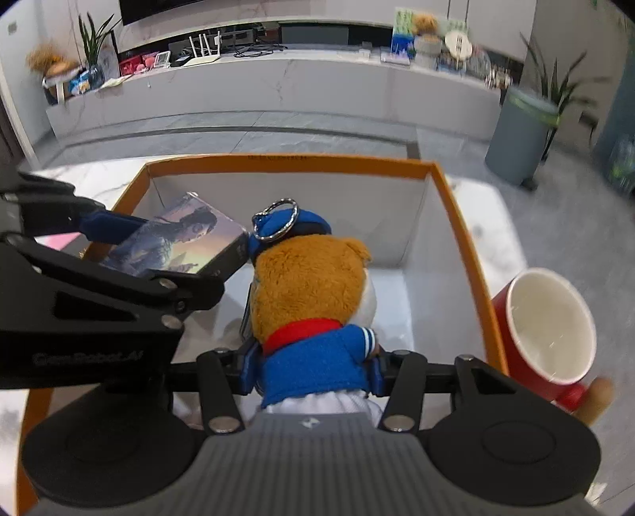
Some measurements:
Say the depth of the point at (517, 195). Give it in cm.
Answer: 104.2 cm
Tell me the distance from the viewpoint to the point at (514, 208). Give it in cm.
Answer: 98.7 cm
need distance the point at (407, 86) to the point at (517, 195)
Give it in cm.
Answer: 72.3 cm
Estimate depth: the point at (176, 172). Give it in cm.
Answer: 19.3 cm
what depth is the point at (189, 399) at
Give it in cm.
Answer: 19.5 cm
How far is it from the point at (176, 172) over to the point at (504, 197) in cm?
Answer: 126.3 cm
